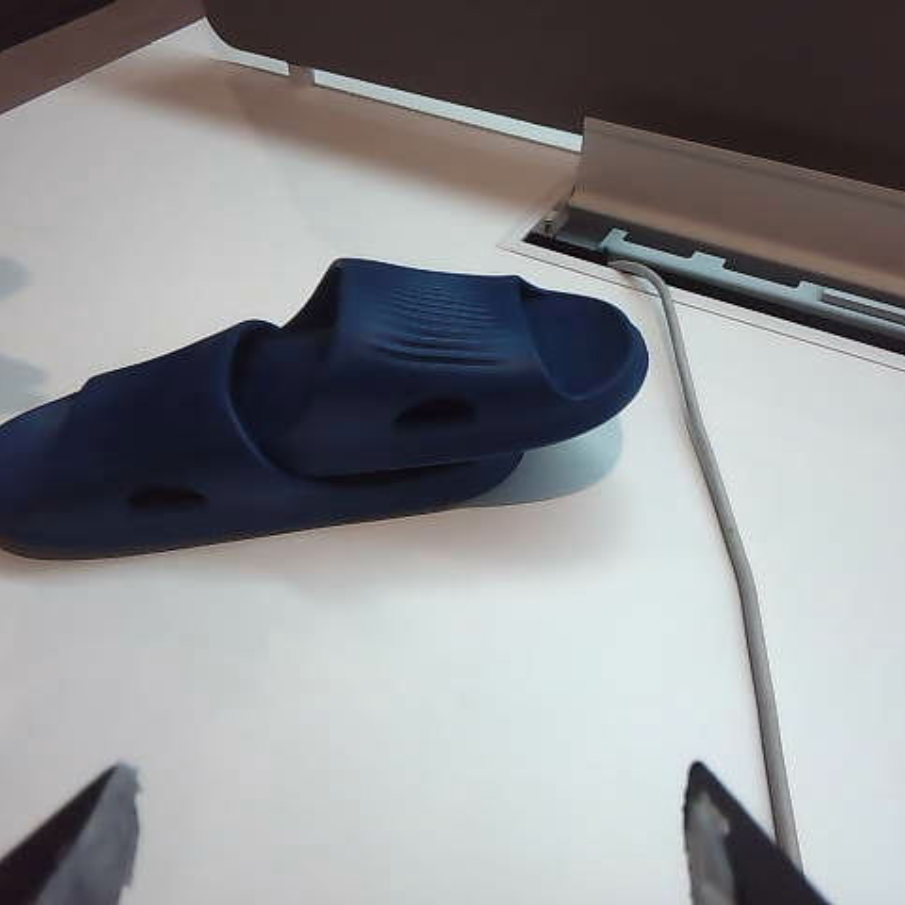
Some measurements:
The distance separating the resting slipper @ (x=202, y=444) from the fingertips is 33.1 cm.
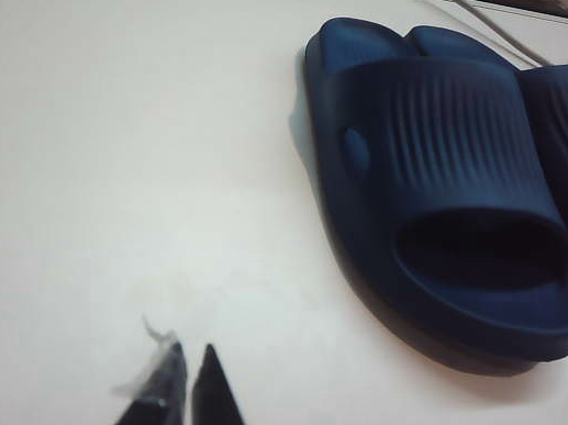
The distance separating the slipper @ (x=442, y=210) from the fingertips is 17.5 cm.
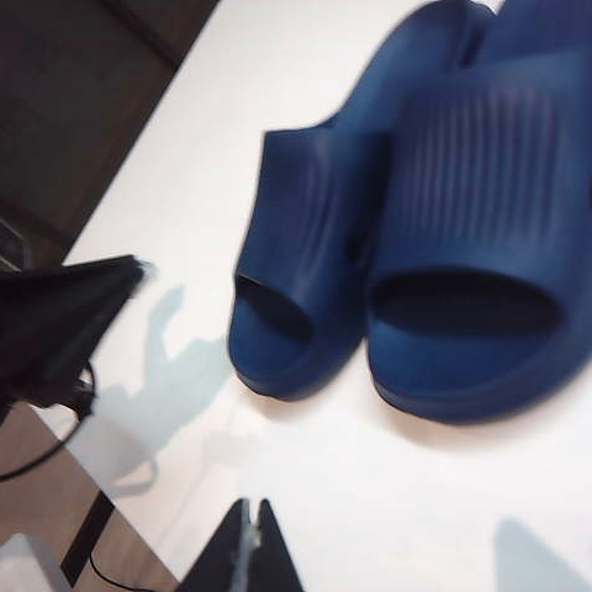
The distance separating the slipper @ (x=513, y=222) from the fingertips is 16.7 cm.
